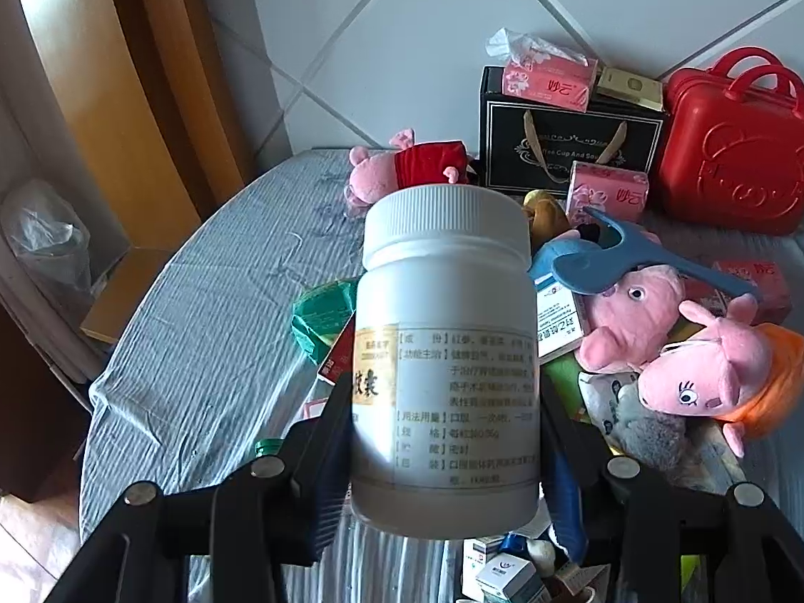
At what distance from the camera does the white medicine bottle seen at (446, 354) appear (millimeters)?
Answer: The distance from the camera to the white medicine bottle seen at (446, 354) is 88 mm.
